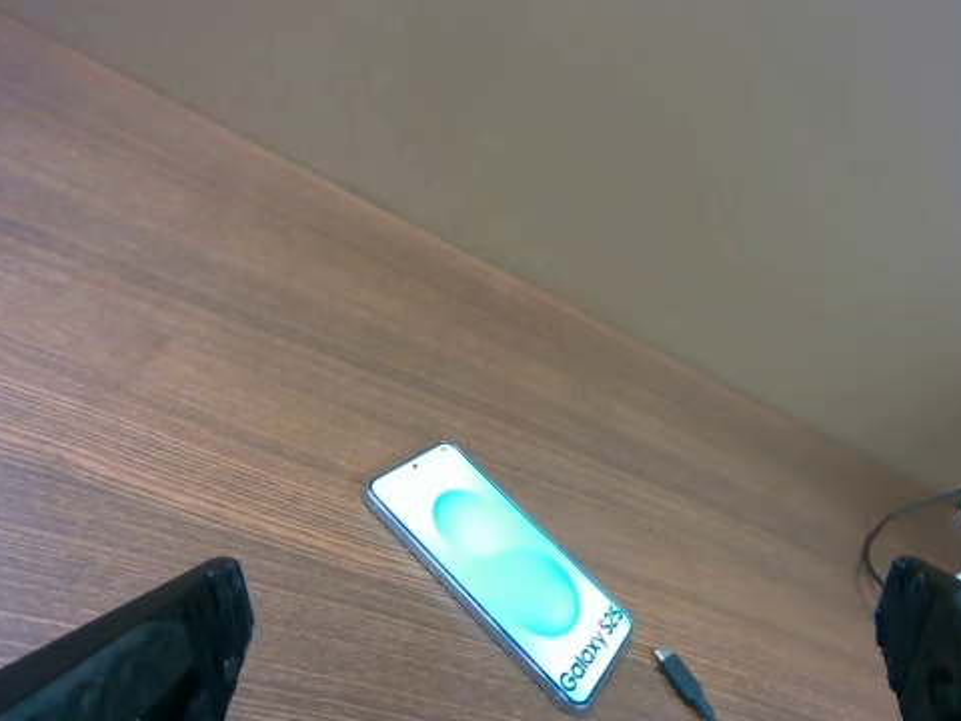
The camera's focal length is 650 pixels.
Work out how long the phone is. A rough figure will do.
14 centimetres
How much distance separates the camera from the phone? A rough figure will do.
31 centimetres
